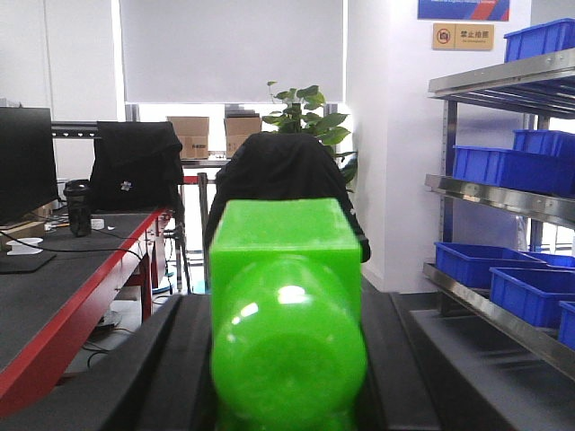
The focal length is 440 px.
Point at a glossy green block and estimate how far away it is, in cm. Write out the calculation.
Position in the image: (288, 354)
Endpoints: (212, 316), (359, 314)
Apparent span = √((359 - 212)² + (316 - 314)²) = 147 px
Physical span ≈ 2.9 cm
Distance = focal length × physical span / apparent span = 440 × 2.9 / 147 = 8.7 cm
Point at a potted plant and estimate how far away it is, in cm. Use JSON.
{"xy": [298, 118], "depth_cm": 286.3}
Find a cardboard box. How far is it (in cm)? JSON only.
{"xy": [192, 129], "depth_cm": 275.1}
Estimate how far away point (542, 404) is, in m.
1.777
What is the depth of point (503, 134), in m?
2.465
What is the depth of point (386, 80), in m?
2.405
